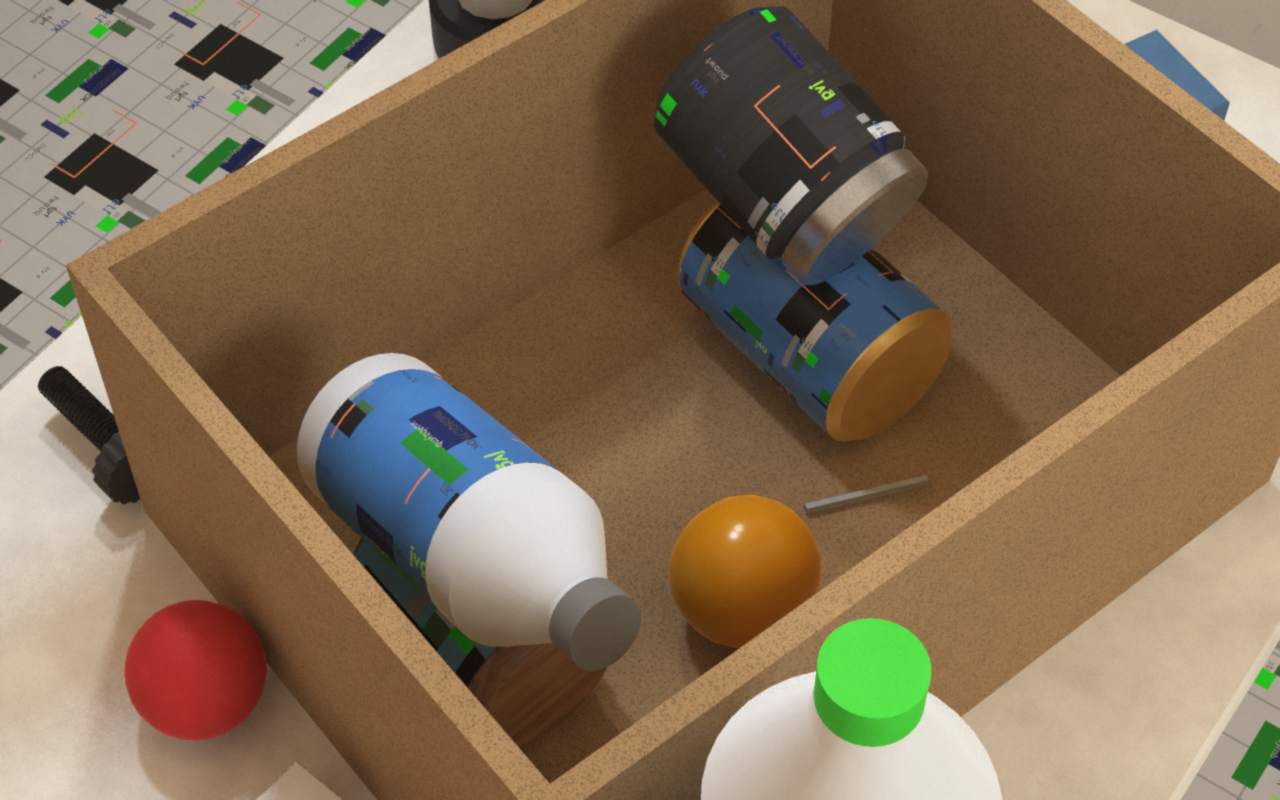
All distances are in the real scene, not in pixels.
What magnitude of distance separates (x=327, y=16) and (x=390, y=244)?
4.511 ft

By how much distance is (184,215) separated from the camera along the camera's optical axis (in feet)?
2.861

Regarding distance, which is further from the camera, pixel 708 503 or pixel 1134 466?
pixel 708 503

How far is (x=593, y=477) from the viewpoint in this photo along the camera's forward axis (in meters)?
1.002

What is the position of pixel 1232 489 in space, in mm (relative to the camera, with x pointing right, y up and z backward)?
(257, -39, -975)

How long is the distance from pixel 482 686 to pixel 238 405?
0.183 m

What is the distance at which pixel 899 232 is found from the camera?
1086 mm

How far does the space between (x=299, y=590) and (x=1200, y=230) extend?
15.67 inches

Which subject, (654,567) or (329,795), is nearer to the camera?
(329,795)

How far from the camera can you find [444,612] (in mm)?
808

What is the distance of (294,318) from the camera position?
0.954m

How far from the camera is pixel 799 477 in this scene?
3.286 ft

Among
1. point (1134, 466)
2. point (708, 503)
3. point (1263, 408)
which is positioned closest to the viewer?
point (1134, 466)

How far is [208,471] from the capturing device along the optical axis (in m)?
0.844

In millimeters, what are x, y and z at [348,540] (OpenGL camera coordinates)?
(-127, -61, -982)

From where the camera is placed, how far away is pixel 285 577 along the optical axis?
0.832 m

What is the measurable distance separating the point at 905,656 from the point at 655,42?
463 mm

